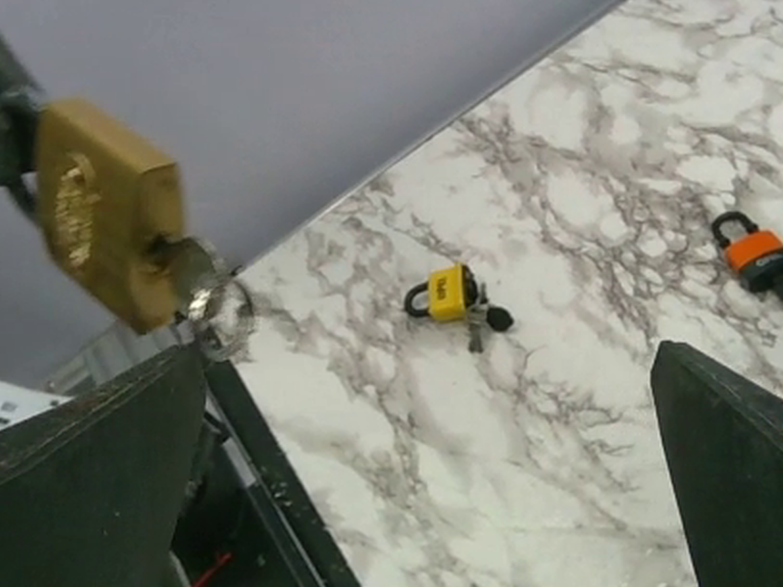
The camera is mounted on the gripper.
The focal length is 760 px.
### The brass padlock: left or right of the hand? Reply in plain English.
To bring the tool in line with the brass padlock, nudge it left.

